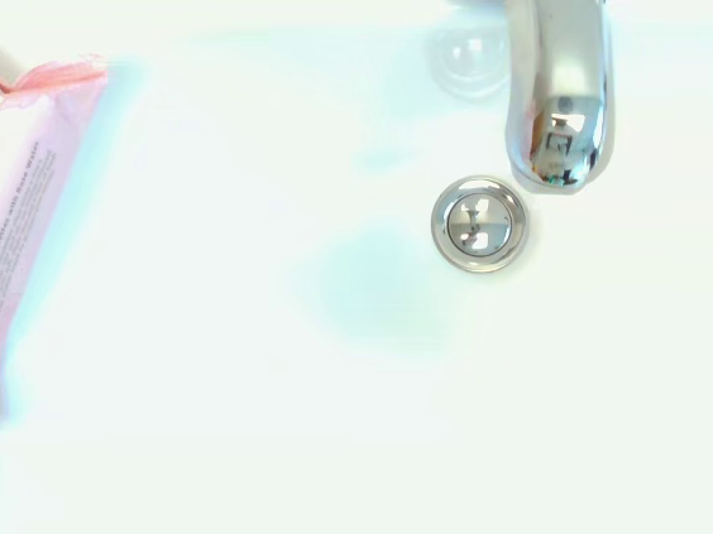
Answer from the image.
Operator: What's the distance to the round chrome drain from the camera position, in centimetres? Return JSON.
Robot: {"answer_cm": 47.6}
